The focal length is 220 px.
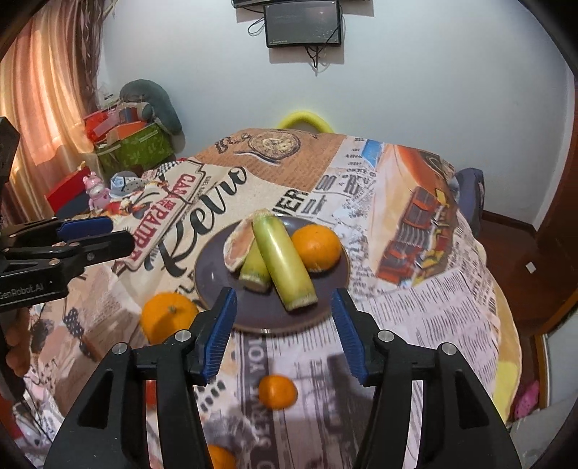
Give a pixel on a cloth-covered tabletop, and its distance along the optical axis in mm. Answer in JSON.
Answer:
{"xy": [415, 288], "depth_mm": 242}

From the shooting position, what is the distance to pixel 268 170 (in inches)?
18.28

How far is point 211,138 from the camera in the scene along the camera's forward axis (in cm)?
138.4

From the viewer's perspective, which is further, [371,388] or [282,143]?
[282,143]

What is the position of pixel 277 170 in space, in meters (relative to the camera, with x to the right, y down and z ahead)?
(-0.009, -0.148, 0.467)

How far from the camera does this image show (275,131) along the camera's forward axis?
1.878 feet

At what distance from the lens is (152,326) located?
175 mm

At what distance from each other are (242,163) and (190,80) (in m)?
1.195

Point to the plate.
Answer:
(220, 284)

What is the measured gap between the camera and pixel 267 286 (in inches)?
9.59

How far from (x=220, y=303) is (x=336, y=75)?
50.13 inches

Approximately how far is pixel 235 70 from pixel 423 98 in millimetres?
1086

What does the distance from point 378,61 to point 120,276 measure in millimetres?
1345

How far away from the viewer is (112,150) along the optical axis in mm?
1065

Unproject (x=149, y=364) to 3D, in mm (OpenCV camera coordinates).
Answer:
(-48, 46, 62)

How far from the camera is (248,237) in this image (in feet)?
0.951

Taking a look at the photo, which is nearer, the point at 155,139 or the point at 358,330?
the point at 358,330

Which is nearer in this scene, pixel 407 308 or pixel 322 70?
pixel 407 308

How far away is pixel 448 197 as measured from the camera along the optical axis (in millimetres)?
377
